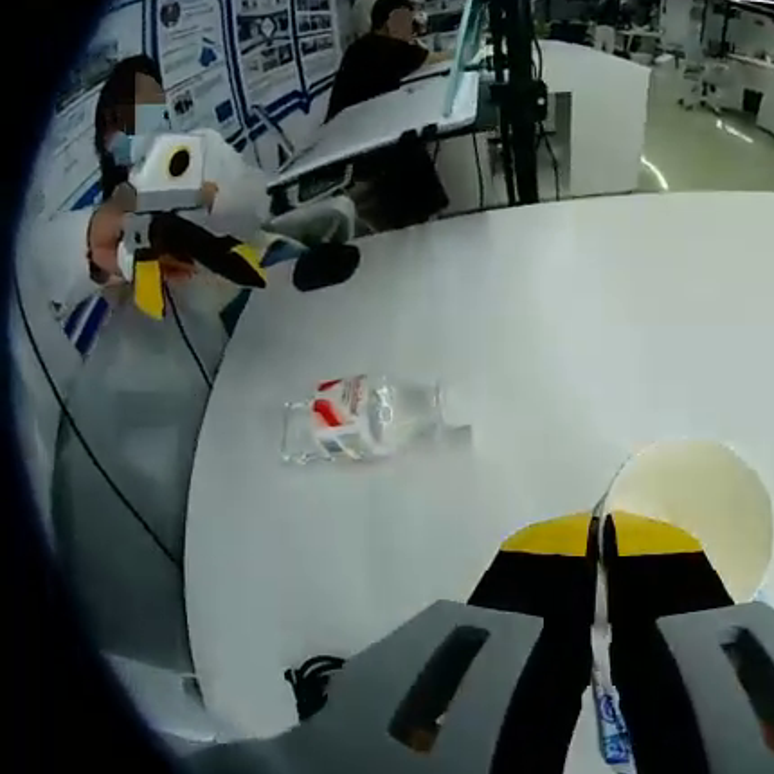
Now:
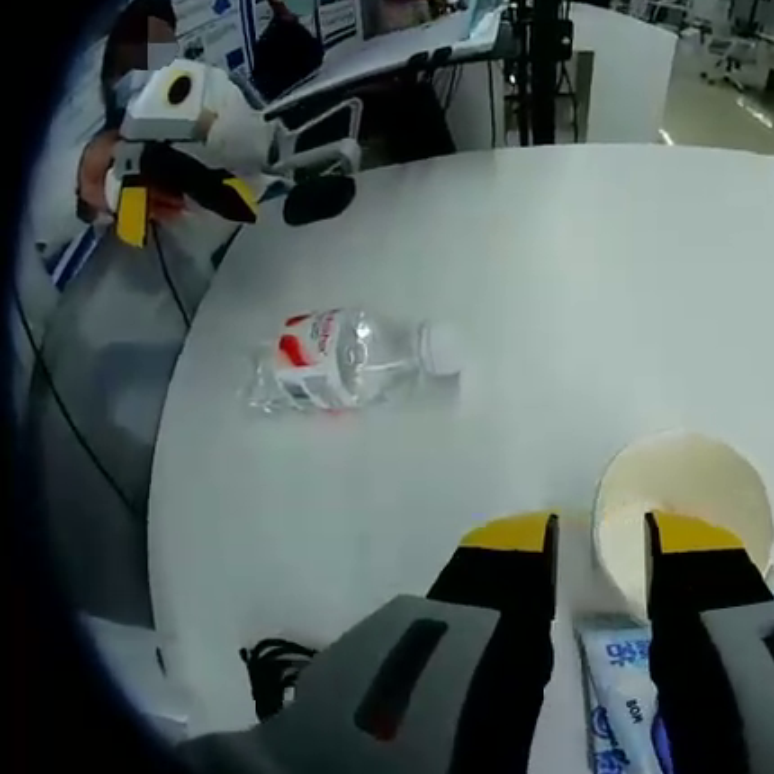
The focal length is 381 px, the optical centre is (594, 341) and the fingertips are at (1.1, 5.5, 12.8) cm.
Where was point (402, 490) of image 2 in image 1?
[428, 523]
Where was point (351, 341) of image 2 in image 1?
[378, 402]
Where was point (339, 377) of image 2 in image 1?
[369, 432]
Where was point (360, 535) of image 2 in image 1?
[388, 565]
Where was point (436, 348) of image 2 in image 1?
[451, 405]
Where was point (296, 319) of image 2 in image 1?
[327, 384]
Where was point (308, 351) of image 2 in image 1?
[341, 413]
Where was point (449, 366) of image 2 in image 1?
[462, 419]
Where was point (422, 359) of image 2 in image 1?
[439, 414]
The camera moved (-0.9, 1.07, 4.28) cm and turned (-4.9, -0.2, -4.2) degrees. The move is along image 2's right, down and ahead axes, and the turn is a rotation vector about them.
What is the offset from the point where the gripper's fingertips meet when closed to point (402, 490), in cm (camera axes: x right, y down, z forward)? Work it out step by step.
In image 1: (428, 523)
Lens distortion: too large to triangulate
Depth by eye ~ 18.3 cm
Right of the camera ~ -10.8 cm
Down from the camera ~ 8.4 cm
From the fingertips = (right, down, depth) - fingertips = (-10.8, 8.4, 18.3) - (1.1, 5.5, 12.8) = (-11.9, 2.9, 5.5) cm
Is that point where the fingertips would close? no
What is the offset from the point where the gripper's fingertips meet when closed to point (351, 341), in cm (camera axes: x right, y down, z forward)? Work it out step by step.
In image 1: (378, 402)
Lens distortion: too large to triangulate
Depth by eye ~ 17.9 cm
Right of the camera ~ -13.4 cm
Down from the camera ~ 0.0 cm
From the fingertips = (right, down, depth) - fingertips = (-13.4, 0.0, 17.9) - (1.1, 5.5, 12.8) = (-14.5, -5.5, 5.1) cm
Is that point where the fingertips would close? no
